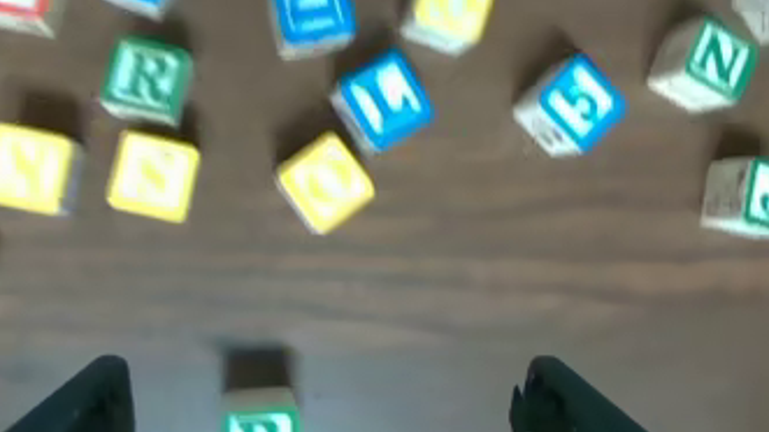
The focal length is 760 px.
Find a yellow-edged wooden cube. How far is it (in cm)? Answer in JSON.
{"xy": [31, 156], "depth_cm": 29.2}
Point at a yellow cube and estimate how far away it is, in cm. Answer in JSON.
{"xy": [326, 186], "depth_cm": 30.7}
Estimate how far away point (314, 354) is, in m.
0.33
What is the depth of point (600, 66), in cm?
36.1
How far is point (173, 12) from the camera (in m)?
0.34
